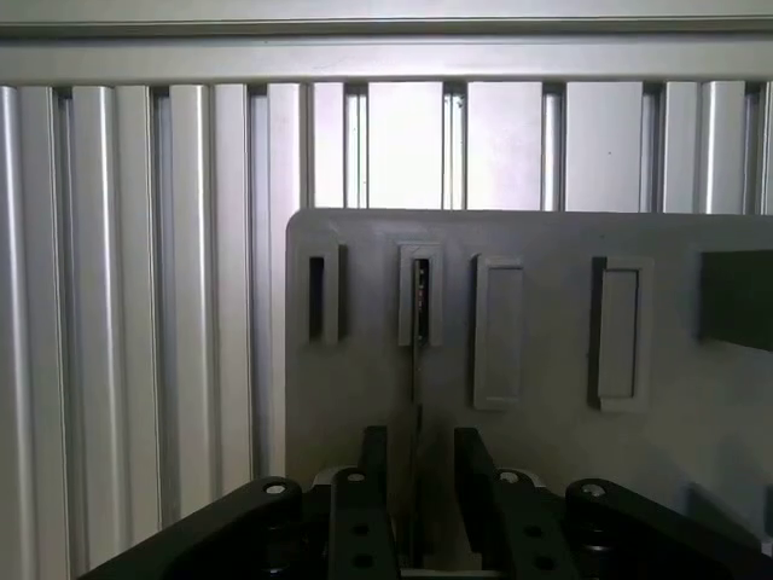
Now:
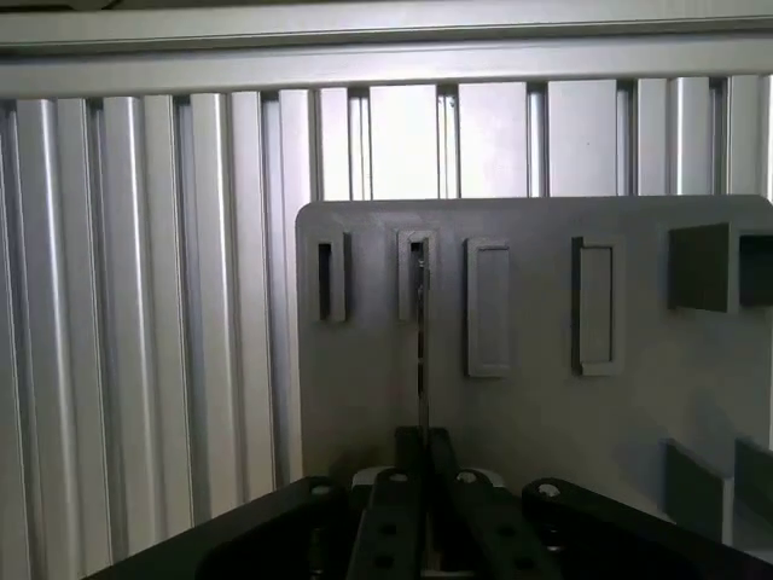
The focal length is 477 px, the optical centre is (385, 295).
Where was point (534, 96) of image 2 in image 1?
[550, 97]
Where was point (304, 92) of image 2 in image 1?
[296, 86]
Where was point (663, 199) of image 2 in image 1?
[695, 218]
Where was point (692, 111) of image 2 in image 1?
[726, 119]
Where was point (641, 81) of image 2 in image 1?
[670, 84]
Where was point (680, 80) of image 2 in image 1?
[713, 84]
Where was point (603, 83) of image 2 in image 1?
[627, 86]
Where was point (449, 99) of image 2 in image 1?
[457, 99]
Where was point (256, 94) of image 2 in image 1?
[243, 87]
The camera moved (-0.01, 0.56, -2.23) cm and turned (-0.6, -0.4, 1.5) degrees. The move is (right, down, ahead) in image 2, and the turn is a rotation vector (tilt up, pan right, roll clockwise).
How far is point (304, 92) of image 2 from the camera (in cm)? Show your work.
In image 1: (296, 86)
Lens distortion: small
Without the rotation = (296, 86) rotated by (0.6, 0.4, -1.5) degrees = (294, 83)
Disparity in x = 294 − 304 = -10 px
Pixels from centre = 294 − 385 = -91 px
Depth = (focal length × move right − pixels from centre × move ahead) ÷ disparity = (477 × (-0.01) − (-91) × (-2.23)) ÷ (-10) = (-4.77 − 202.93) ÷ (-10) = -207.7 ÷ (-10) = 20.8 cm
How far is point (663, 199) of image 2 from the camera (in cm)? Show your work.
In image 1: (695, 218)
Lens distortion: small
Without the rotation = (695, 218) rotated by (0.6, 0.4, -1.5) degrees = (698, 204)
Disparity in x = 698 − 663 = 35 px
Pixels from centre = 698 − 385 = 313 px
Depth = (focal length × move right − pixels from centre × move ahead) ÷ disparity = (477 × (-0.01) − 313 × (-2.23)) ÷ 35 = (-4.77 − (-697.99)) ÷ 35 = 693.22 ÷ 35 = 19.8 cm
